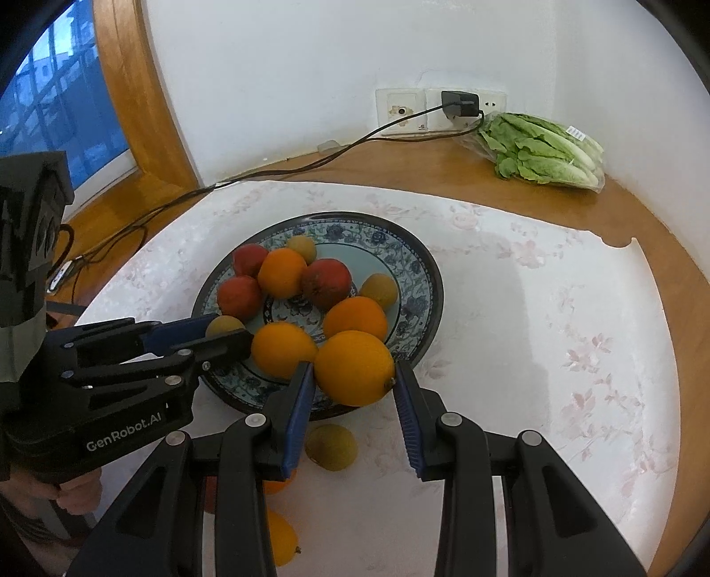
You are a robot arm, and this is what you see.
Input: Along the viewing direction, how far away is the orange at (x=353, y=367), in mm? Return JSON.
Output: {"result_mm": 108}
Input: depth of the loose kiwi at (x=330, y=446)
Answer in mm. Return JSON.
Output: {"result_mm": 112}
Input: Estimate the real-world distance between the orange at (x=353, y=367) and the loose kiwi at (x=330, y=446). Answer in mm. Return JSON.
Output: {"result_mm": 42}
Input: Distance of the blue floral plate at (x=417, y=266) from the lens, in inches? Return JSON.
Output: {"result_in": 7}
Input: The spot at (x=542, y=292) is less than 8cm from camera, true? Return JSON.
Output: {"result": false}
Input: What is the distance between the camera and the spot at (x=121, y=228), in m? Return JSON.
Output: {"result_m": 0.39}
